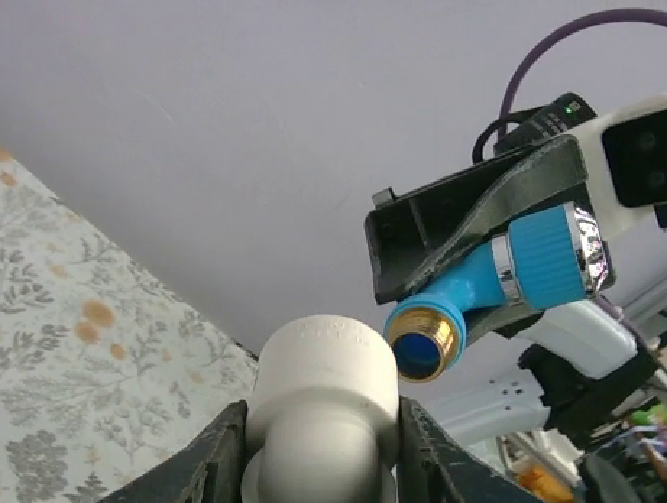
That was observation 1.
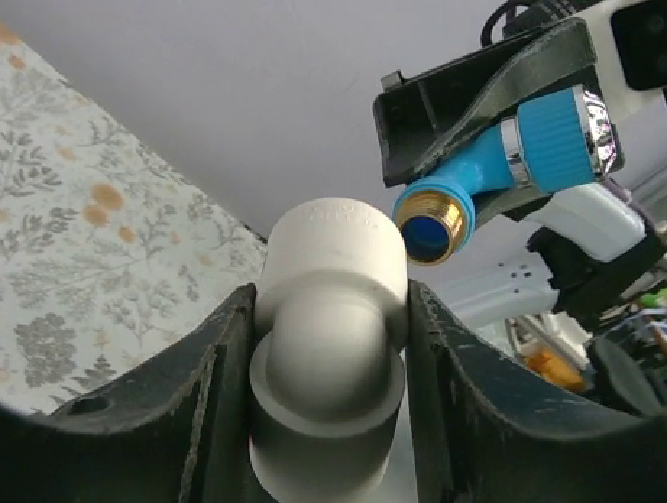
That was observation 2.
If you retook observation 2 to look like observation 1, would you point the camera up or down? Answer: up
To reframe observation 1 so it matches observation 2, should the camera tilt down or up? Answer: down
